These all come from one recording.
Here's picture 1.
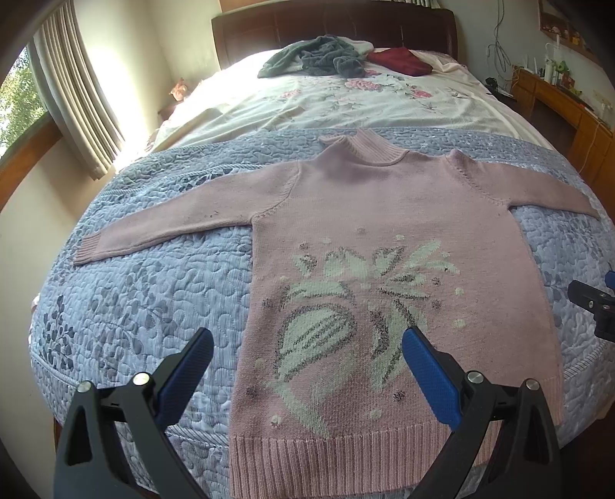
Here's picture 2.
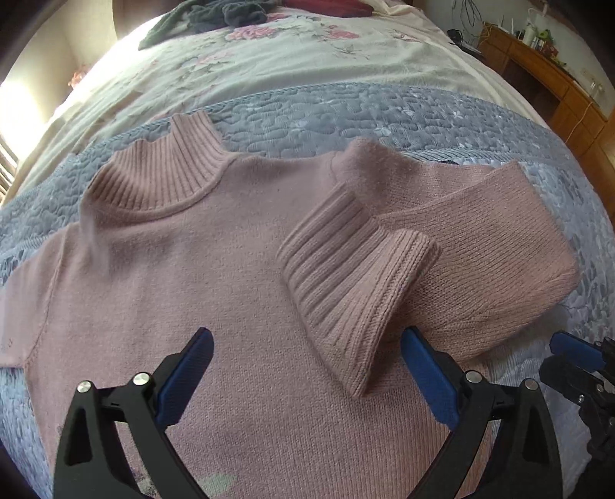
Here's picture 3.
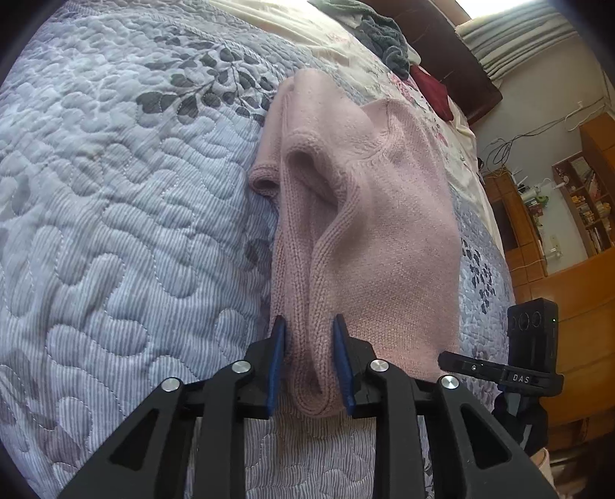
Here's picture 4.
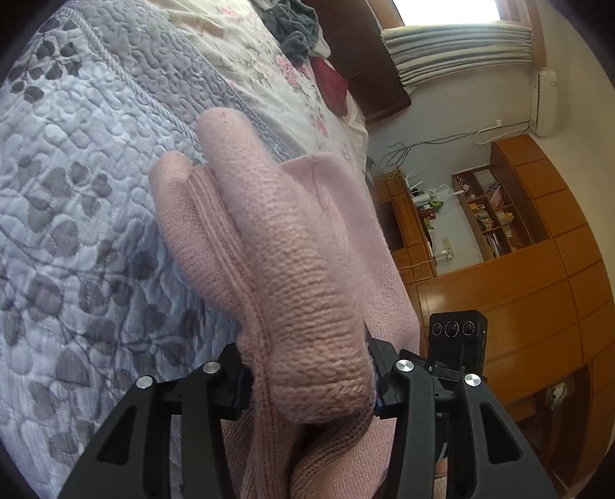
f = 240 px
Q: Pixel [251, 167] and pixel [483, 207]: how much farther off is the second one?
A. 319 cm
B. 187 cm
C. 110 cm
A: B
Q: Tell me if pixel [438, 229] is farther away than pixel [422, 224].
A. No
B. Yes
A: B
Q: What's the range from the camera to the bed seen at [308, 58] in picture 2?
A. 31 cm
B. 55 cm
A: A
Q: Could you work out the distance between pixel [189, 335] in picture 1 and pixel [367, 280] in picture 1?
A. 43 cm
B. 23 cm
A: B
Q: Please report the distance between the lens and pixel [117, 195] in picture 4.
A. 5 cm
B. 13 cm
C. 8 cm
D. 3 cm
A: B
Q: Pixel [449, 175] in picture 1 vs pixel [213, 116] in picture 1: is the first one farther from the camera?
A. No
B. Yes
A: A
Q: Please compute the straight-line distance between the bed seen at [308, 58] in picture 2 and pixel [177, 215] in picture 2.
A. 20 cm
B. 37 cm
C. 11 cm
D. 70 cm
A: B
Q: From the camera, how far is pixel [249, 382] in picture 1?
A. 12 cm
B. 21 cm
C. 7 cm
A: B
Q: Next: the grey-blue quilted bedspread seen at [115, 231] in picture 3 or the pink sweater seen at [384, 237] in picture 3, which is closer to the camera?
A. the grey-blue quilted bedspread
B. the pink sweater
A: A
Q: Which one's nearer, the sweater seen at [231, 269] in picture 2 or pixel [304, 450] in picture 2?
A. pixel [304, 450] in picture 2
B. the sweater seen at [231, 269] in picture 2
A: A
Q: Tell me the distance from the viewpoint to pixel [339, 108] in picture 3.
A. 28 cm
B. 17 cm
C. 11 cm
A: B
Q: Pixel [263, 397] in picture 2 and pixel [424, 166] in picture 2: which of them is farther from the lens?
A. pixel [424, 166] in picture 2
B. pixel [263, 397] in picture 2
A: A
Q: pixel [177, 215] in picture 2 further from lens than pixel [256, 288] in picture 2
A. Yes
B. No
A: A
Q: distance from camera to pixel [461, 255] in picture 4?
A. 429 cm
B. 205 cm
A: B
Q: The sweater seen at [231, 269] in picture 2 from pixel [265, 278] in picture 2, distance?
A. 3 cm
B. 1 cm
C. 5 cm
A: A
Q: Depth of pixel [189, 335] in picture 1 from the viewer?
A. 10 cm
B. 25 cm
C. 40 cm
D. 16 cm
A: B
